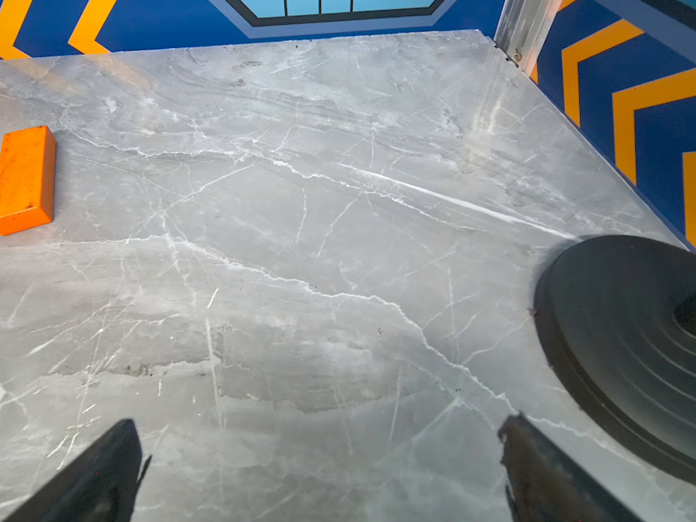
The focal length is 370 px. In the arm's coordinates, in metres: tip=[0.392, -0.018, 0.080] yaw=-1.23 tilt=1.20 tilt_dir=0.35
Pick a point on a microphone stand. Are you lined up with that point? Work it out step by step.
Microphone stand: at (658, 363)
Spot straight below the gripper: (325, 490)
Error right in the image: about 0.146 m
Error up in the image: about 0.043 m
Image right, in the arm's axes = (cos(yaw), sin(yaw)) = (cos(-1.23), sin(-1.23)) = (0.334, -0.942)
Image up, in the arm's axes = (-sin(yaw), cos(yaw)) = (0.942, 0.334)
Move = error right * image right + error up * image up = 0.146 * (0.334, -0.942) + 0.043 * (0.942, 0.334) = (0.089, -0.123) m
New position = tip + move = (0.392, -0.018) + (0.089, -0.123) = (0.481, -0.141) m
Distance to move = sqrt(0.089^2 + (-0.123)^2) = 0.152 m
Lined up (within 0.02 m)? 0.152 >= 0.02, so no
